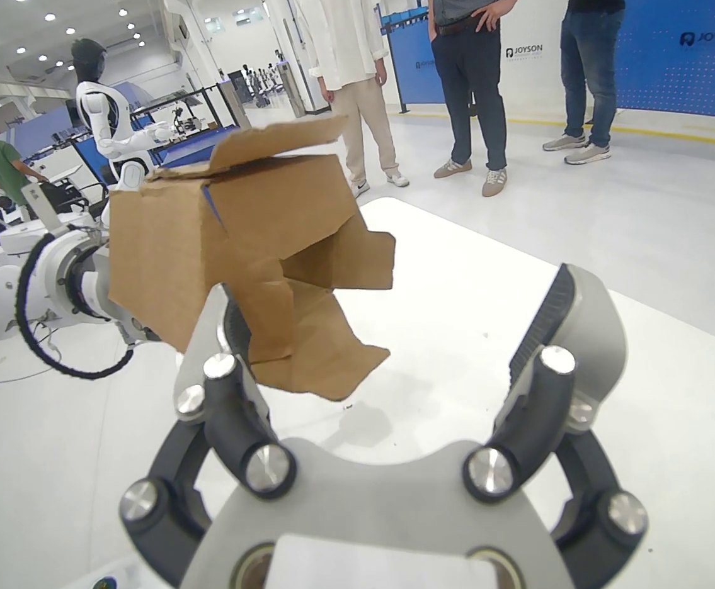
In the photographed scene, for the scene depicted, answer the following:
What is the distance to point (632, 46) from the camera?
1.817 meters

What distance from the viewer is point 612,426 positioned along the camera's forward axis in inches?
11.78

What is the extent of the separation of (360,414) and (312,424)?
62 millimetres

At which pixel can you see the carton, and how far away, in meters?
[245, 243], 0.128 meters

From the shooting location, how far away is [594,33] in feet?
4.432

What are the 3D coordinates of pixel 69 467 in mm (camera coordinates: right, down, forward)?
(-1102, 667, 1157)

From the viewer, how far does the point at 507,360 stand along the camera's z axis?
0.384 m

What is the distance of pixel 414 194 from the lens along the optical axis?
2298 millimetres

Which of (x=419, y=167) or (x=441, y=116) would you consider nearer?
(x=419, y=167)

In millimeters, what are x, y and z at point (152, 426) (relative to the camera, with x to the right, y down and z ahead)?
(-792, 512, 1209)

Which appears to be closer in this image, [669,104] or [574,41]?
[574,41]

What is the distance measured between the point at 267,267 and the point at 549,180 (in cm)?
234.5

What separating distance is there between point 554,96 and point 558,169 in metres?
1.153

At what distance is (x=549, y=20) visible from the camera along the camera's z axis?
6.958 feet

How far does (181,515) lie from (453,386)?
1.172ft

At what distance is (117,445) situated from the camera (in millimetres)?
1181

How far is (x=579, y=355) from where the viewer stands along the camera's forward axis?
0.246 ft

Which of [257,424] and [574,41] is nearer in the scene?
[257,424]
